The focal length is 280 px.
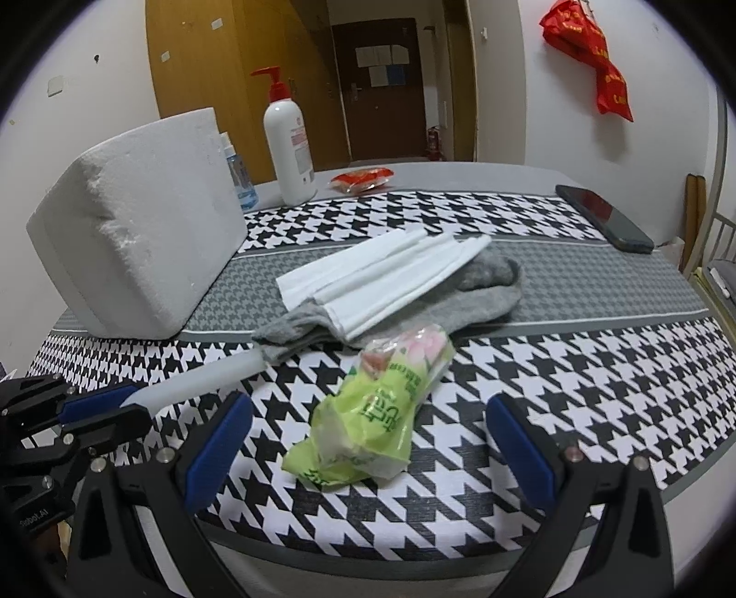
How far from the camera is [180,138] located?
164 millimetres

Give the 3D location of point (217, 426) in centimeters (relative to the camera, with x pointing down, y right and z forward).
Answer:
(3.9, -5.2, 8.1)

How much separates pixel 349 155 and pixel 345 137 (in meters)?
0.264

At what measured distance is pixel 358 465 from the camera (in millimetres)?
93

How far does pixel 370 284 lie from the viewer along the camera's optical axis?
0.574 feet

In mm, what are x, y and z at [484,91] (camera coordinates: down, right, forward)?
(-1381, 719, 1238)

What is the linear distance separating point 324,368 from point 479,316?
92mm

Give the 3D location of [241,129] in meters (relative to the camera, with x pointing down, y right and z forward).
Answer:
(-0.920, -0.636, 1.088)

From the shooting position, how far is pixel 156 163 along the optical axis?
0.474 ft

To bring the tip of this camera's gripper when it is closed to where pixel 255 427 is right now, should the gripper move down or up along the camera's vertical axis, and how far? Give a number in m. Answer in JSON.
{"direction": "down", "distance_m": 0.023}

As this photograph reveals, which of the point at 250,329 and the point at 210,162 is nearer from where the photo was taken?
the point at 250,329

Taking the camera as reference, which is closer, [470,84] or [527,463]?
[527,463]

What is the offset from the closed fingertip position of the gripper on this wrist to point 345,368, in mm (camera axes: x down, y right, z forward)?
(-6, -14, 24)

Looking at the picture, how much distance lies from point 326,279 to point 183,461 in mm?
149

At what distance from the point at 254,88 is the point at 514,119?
130.3 cm

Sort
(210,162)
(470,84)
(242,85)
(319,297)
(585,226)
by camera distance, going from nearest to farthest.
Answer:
(319,297) < (210,162) < (585,226) < (242,85) < (470,84)

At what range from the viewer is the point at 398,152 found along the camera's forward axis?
3.325 metres

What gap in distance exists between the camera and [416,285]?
16.4 centimetres

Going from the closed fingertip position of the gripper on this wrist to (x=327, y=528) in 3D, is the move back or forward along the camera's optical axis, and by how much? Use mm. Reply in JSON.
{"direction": "back", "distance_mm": 38}

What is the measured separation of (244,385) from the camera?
15.1 cm

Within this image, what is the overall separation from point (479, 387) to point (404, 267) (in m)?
0.092

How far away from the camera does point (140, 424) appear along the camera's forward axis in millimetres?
95

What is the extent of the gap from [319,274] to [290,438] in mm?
121

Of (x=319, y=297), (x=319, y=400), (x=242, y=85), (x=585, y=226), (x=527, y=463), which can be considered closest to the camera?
(x=527, y=463)

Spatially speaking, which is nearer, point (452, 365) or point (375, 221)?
point (452, 365)

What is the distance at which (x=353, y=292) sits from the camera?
0.170 m

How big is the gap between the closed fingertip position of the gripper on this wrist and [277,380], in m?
0.058
